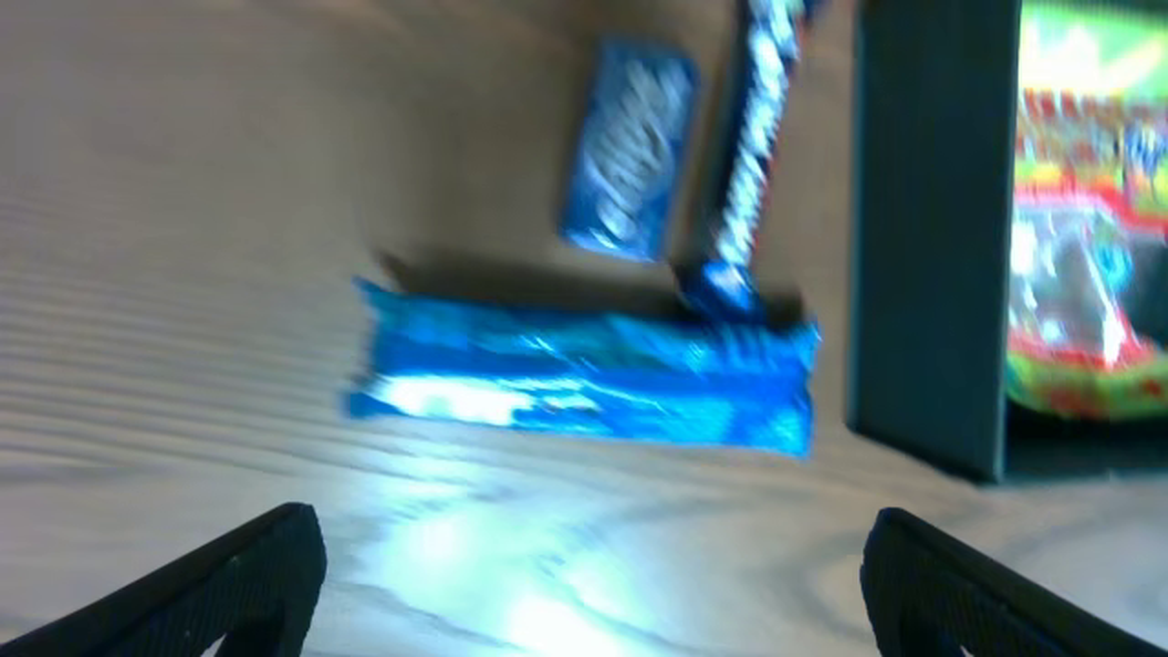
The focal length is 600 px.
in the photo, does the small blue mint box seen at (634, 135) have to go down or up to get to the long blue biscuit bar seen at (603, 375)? Down
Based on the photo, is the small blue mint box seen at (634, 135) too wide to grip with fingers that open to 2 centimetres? Yes
